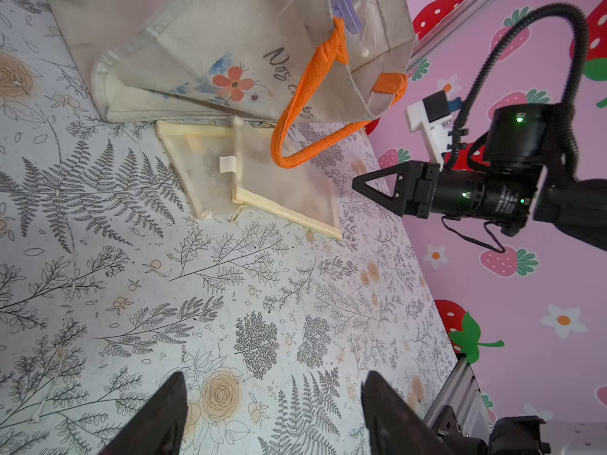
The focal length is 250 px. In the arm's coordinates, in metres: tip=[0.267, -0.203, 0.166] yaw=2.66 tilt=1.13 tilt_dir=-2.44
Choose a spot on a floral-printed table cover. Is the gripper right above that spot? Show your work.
Floral-printed table cover: pixel (86, 292)
Where the gripper would land: (154, 388)
Error right in the picture ≈ -0.065 m
Error up in the picture ≈ 0.061 m
Picture right, in the arm's axes = (cos(yaw), sin(yaw)) = (cos(2.66), sin(2.66)) = (-0.886, 0.463)
Picture up, in the arm's axes = (-sin(yaw), cos(yaw)) = (-0.463, -0.886)
Move = error right × picture right + error up × picture up = -0.065 × (-0.886, 0.463) + 0.061 × (-0.463, -0.886) = (0.029, -0.084) m
Target = tip + move = (0.267, -0.203) + (0.029, -0.084) = (0.296, -0.287) m
Distance to move = √(0.029² + (-0.084)²) = 0.089 m
Lined up (within 0.02 m)? 0.089 ≥ 0.02, so no
